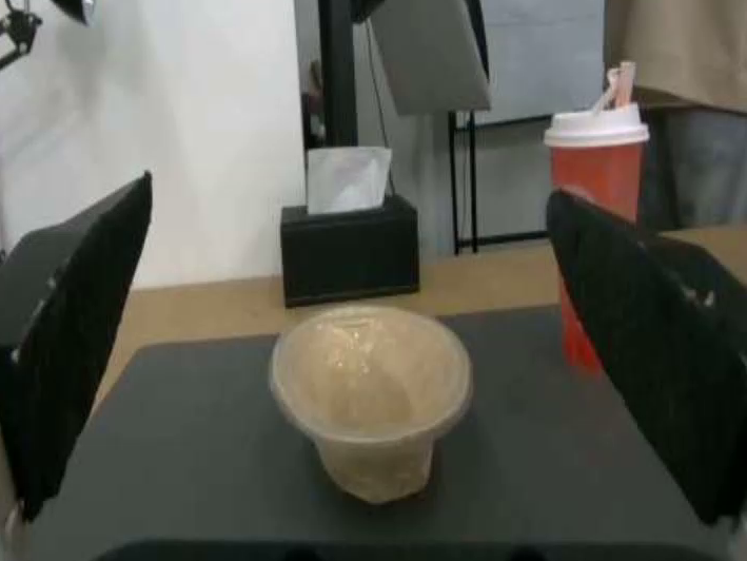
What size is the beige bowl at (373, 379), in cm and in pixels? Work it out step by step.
Actual span ≈ 15.7 cm
Opposite edges: (324, 312), (431, 459)
Apparent span = √((431 - 324)² + (459 - 312)²) = 182 px
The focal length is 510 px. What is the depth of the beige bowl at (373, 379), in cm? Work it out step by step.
Depth = focal length × actual span / apparent span = 510 × 15.7 / 182 = 44.0 cm
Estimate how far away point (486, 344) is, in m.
0.561
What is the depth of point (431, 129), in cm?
274.0
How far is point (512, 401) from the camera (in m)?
0.461
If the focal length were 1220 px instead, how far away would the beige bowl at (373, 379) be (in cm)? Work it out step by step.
Depth = focal length × actual span / apparent span = 1220 × 15.7 / 182 = 105.2 cm
